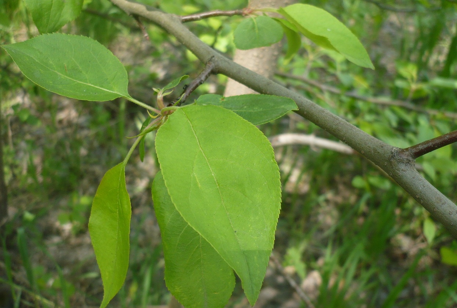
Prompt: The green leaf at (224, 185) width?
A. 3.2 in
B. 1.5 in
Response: B.

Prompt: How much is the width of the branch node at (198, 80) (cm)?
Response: 0.4 cm

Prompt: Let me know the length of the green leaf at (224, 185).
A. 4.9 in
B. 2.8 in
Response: B.

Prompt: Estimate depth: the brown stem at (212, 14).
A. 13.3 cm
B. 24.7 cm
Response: B.

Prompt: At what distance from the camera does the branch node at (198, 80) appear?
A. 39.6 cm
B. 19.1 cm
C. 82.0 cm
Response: B.

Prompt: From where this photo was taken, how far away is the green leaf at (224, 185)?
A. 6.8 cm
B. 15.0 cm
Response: B.

